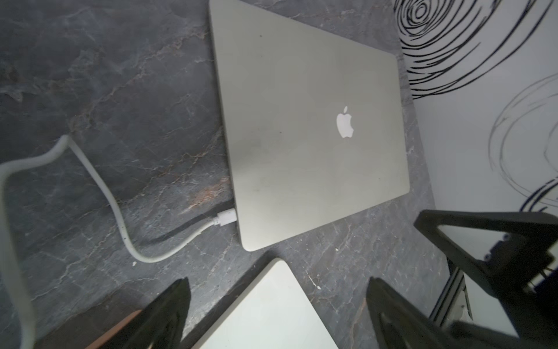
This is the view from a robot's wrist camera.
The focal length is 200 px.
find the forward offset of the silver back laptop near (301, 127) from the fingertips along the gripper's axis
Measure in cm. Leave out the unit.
14.8
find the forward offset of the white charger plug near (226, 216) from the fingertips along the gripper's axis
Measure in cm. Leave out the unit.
7.3
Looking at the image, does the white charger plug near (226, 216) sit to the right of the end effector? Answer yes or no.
No.
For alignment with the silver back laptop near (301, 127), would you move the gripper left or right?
right
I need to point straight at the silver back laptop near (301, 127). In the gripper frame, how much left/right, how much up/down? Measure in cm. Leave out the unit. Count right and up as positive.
2.7, 3.7
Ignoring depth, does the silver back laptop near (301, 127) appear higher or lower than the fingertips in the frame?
Higher.
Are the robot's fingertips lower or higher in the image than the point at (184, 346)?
Higher.
